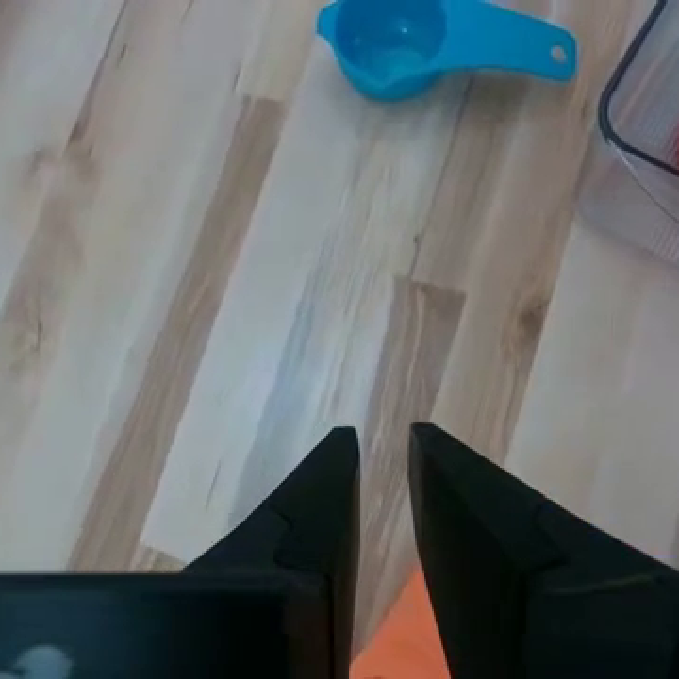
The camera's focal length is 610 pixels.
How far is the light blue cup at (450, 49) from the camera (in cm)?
33.3
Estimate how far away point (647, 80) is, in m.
0.343
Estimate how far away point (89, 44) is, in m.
0.392
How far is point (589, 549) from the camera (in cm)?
6.2
